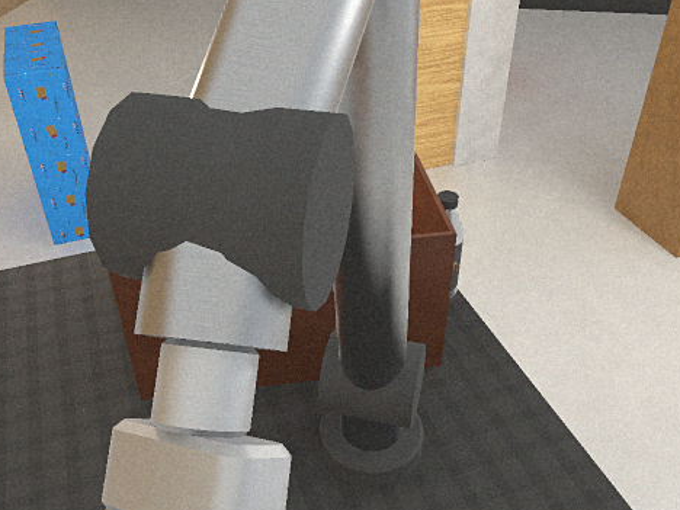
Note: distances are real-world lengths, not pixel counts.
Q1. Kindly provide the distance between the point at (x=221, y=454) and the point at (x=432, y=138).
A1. around 2.39m

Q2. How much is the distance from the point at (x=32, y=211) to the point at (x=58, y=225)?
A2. around 0.27m

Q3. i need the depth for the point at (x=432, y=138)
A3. around 2.59m

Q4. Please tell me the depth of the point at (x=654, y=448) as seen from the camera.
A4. around 1.67m

